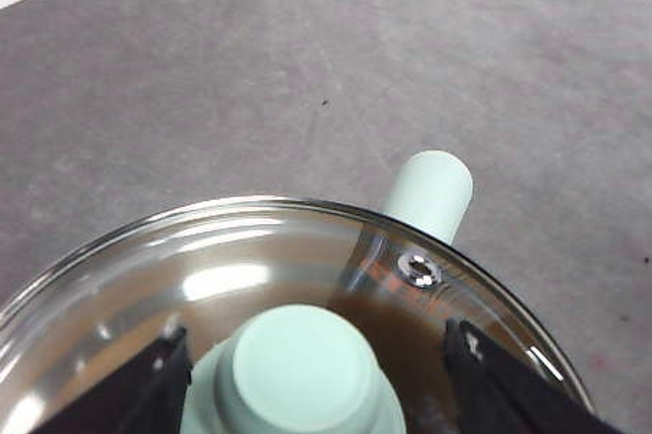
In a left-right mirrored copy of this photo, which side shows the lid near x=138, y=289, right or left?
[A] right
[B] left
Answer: [A] right
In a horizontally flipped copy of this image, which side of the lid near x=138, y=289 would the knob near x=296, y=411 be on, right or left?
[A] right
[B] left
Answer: [B] left
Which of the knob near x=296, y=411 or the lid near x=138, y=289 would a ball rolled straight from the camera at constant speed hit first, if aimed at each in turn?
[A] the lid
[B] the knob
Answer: [B] the knob
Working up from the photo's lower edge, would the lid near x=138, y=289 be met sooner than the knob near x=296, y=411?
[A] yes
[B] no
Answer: [B] no
